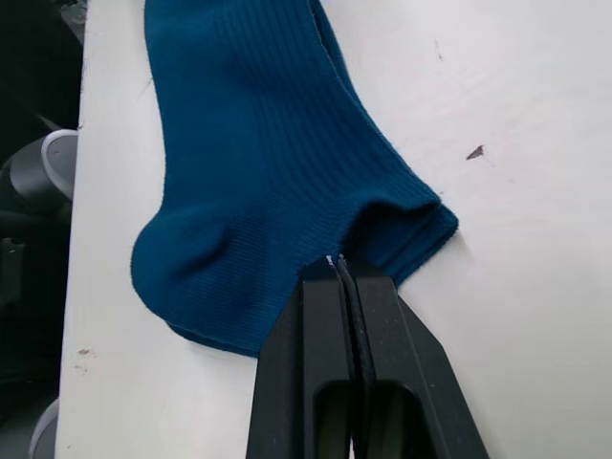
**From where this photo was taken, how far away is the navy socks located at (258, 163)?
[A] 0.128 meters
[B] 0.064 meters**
[A]

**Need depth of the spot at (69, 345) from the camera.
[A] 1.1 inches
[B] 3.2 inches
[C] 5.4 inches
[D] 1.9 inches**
[C]

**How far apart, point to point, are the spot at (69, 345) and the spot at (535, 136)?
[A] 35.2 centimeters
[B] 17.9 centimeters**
[B]

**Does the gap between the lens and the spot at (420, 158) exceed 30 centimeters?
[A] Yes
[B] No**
[B]

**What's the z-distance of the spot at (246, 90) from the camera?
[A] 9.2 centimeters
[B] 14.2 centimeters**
[B]

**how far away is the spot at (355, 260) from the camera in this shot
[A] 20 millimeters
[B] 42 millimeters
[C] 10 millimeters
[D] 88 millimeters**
[D]

